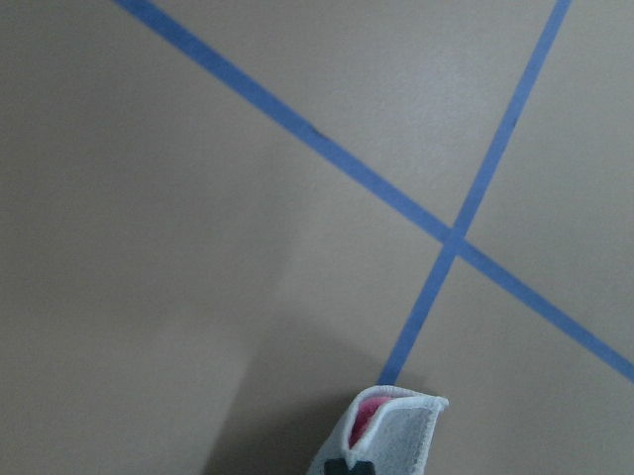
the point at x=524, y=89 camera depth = 279 millimetres
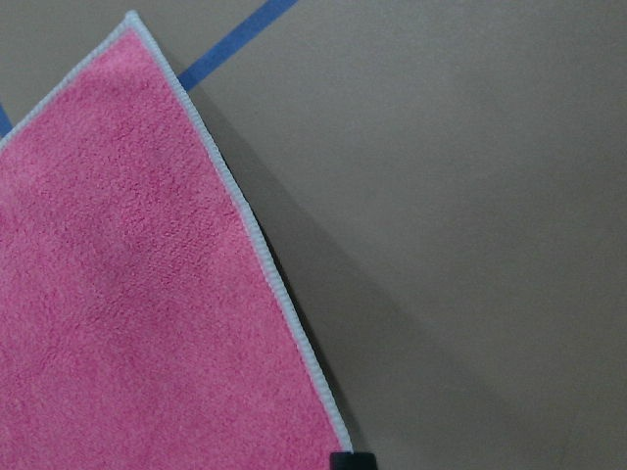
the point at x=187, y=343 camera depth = 216 millimetres
